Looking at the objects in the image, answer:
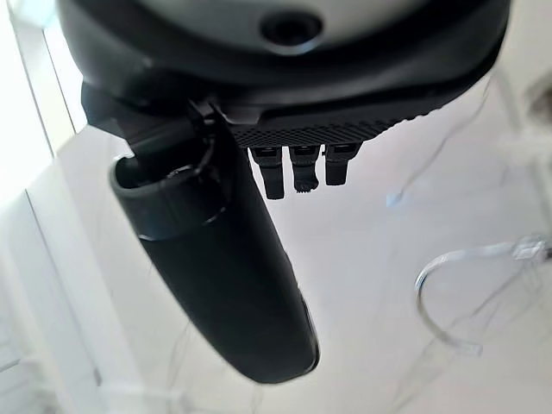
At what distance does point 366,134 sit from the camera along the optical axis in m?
0.07

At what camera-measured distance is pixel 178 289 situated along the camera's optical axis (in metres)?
0.07

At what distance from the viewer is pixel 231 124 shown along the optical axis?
0.06 metres

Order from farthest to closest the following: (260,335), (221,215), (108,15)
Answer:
(260,335) → (221,215) → (108,15)

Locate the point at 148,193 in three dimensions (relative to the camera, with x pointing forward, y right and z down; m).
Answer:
(0.059, -0.028, -0.005)

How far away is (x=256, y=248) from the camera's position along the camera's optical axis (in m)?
0.07

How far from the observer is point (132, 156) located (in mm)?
65

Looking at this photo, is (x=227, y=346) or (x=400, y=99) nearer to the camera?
(x=400, y=99)

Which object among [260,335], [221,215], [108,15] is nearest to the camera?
[108,15]

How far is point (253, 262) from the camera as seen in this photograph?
0.237 feet

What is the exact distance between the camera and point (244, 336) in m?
0.08

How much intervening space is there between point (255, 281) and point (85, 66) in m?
0.06

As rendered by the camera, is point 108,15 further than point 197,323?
No

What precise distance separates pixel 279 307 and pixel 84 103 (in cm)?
7.3

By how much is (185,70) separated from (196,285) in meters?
0.05

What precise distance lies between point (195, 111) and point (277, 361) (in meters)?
0.09

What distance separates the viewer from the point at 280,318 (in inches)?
3.33

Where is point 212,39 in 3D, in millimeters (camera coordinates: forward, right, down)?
(44, -11, -30)

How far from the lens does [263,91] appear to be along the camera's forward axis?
0.170 ft

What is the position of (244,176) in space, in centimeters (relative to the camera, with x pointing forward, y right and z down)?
(6.9, -0.8, -1.1)

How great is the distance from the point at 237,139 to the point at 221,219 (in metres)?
0.02

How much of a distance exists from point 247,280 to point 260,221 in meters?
0.02

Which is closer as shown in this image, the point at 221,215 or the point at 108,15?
the point at 108,15
